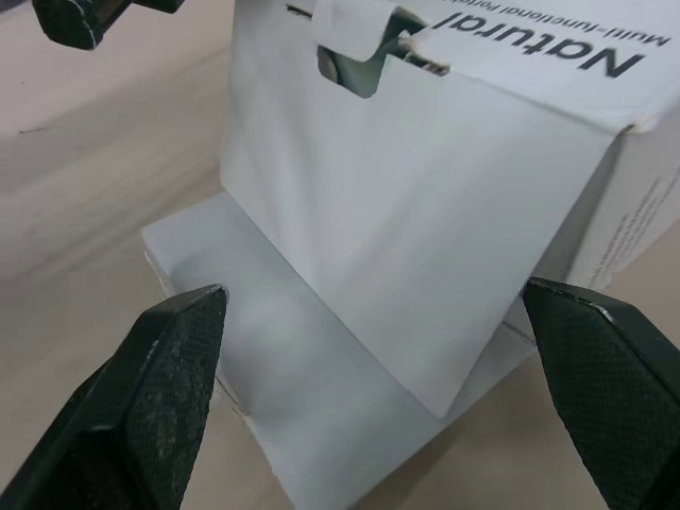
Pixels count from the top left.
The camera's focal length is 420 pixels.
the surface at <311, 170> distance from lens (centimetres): 13.0
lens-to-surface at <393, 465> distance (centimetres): 10.5
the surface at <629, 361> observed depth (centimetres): 6.3
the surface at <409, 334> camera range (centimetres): 10.5
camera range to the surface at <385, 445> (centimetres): 10.8
